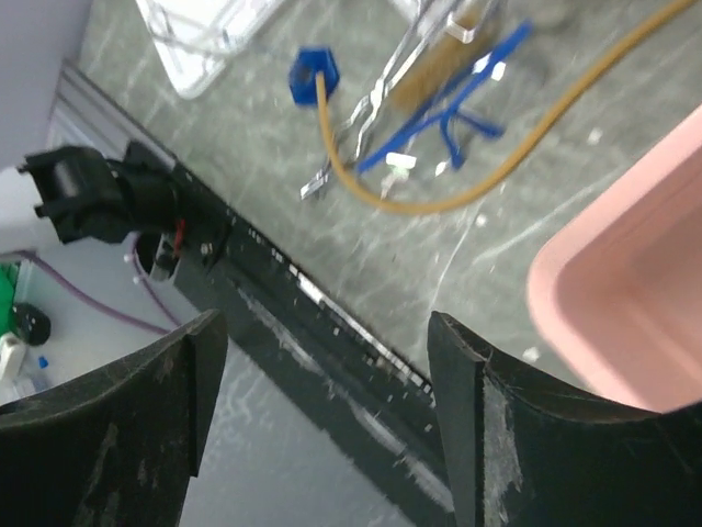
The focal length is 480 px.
Operator: Which way, and how far, should the hand shift sideways to be centered on the pink bin near (664, 282), in centimeters?
Robot: 21.0 cm right
Operator: Is the pink bin near (664, 282) still farther away than 4 cm along the line the tool tip is pointing? Reply YES or NO.
Robot: YES
